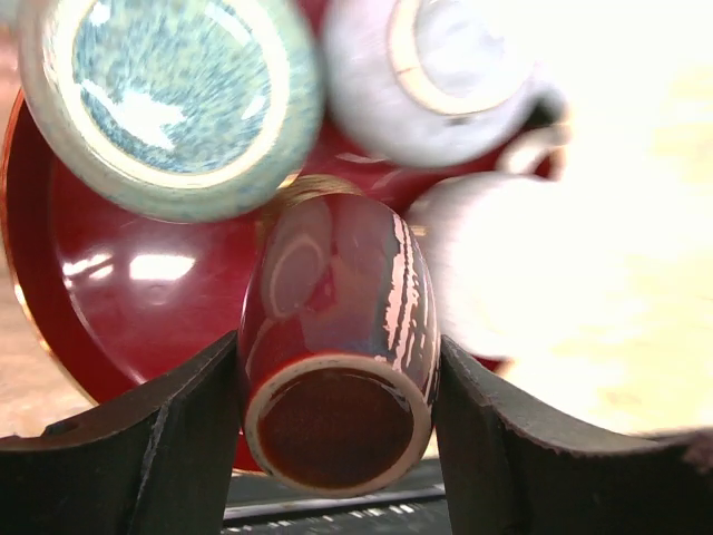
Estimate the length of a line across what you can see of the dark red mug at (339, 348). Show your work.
Physical size ≈ 9.4 cm
Edge pixels: (339, 190), (339, 496)
Size in pixels = 496 - 190 = 306 px
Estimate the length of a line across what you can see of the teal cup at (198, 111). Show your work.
Physical size ≈ 10.0 cm
Edge pixels: (30, 111), (322, 111)
Size in pixels = 322 - 30 = 292 px
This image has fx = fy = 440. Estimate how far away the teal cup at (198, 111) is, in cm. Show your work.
Distance = focal length × physical size / size in pixels = 440 × 10.0 / 292 = 15.1 cm
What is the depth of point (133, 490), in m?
0.068
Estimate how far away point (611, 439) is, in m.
0.065
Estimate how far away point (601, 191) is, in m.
0.302
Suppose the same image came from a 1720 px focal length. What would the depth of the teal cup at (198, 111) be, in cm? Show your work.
Distance = focal length × physical size / size in pixels = 1720 × 10.0 / 292 = 58.9 cm
